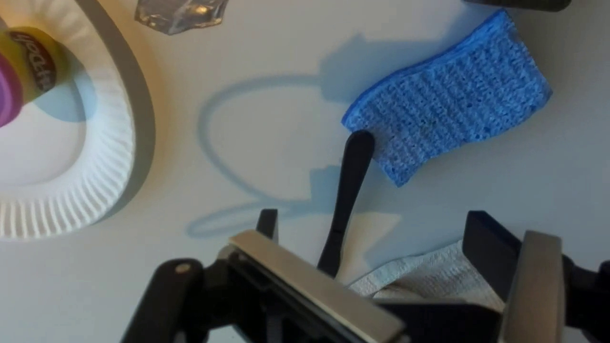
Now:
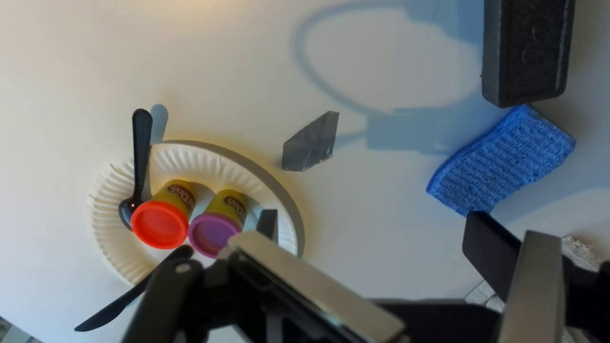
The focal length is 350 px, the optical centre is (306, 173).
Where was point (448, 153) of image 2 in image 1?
[384, 73]
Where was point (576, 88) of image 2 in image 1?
[567, 25]
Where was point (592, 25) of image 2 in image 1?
out of view
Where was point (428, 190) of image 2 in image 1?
[343, 120]
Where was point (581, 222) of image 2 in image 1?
[506, 218]
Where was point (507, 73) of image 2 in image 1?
out of view
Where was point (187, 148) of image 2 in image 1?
out of view
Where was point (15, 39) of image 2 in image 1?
out of view
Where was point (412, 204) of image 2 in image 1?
[317, 138]
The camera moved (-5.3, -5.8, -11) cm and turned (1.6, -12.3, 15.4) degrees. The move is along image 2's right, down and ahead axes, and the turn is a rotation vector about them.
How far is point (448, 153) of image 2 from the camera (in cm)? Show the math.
Same point in image 1: (384, 73)
Lens distortion: small
Corrected for the turn = (384, 73) rotated by (-1.6, 12.3, -15.4) degrees = (435, 49)
Shift in y = 49 - 153 = -104 px
Pixels from centre = 49 - 173 = -124 px
Depth = (focal length * move down - pixels from centre * move ahead) / shift = (350 * (-5.8) - (-124) * (-11)) / (-104) = (-2030 - 1364) / (-104) = -3394 / (-104) = 32.6 cm
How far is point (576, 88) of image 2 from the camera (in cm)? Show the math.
Same point in image 1: (567, 25)
Lens distortion: small
Corrected for the turn = (567, 25) rotated by (-1.6, 12.3, -15.4) degrees = (639, -78)
Shift in y = -78 - 88 = -166 px
Pixels from centre = -78 - 173 = -251 px
Depth = (focal length * move down - pixels from centre * move ahead) / shift = (350 * (-5.8) - (-251) * (-11)) / (-166) = (-2030 - 2761) / (-166) = -4791 / (-166) = 28.9 cm
